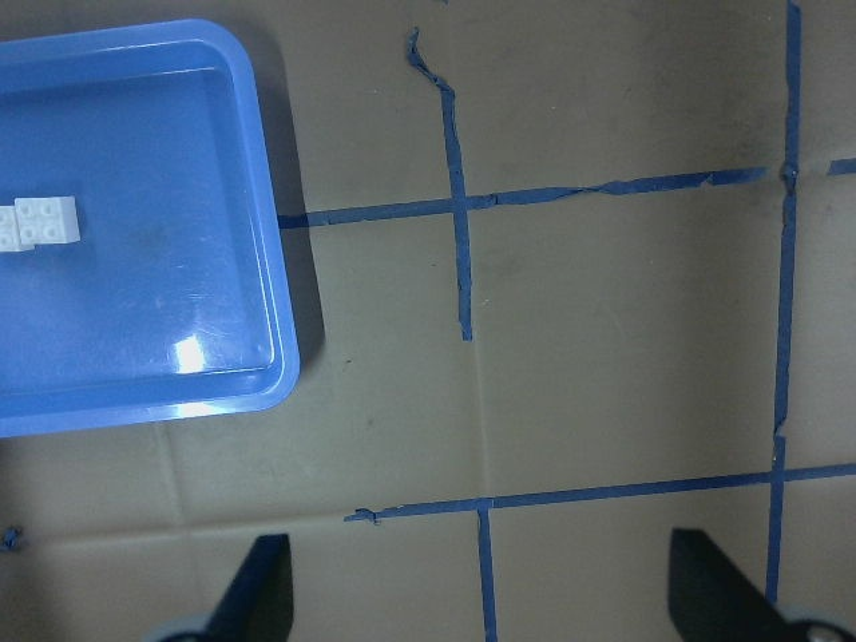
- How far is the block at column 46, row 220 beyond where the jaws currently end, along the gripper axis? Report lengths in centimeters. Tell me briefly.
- 27.9 centimeters in the pointing direction.
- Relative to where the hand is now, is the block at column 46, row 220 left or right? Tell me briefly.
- Looks like left.
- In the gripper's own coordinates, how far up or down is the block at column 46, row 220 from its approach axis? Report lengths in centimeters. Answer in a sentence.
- Move 10.3 centimeters up.
